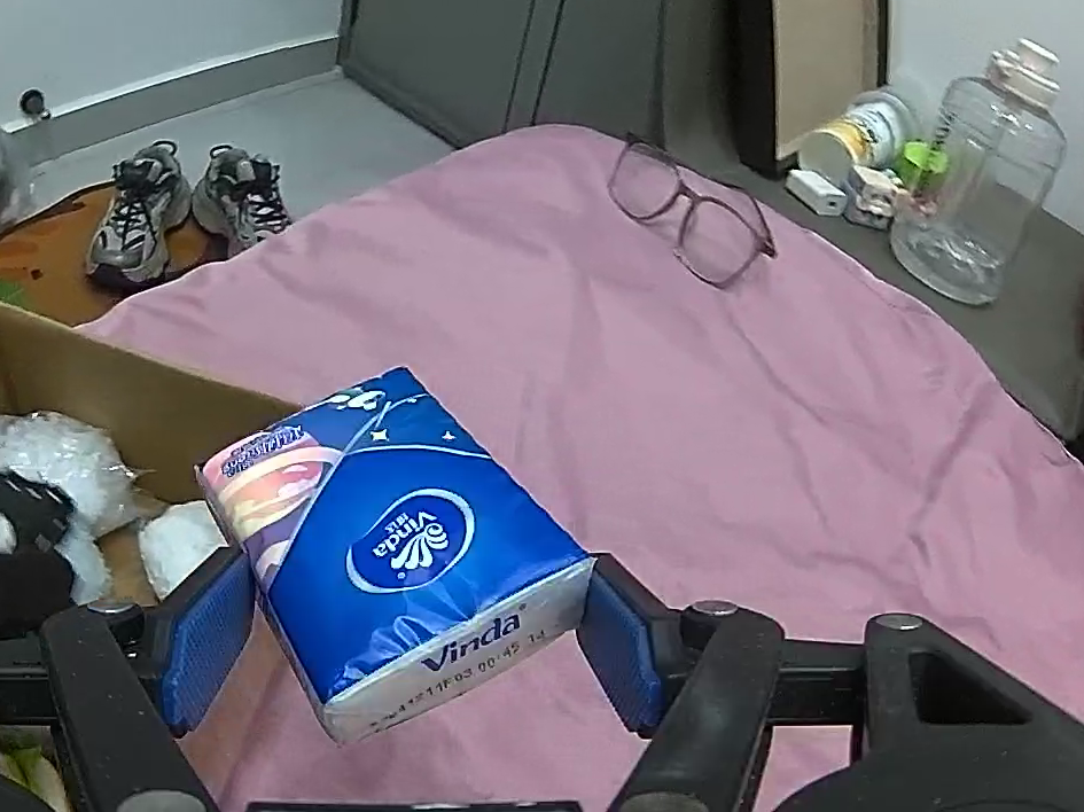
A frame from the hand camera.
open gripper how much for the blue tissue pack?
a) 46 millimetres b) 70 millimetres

a) 46 millimetres

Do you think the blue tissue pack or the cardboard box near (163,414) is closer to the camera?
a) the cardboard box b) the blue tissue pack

b) the blue tissue pack

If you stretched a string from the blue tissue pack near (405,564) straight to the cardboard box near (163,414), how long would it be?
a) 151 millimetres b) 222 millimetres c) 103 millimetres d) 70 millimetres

b) 222 millimetres

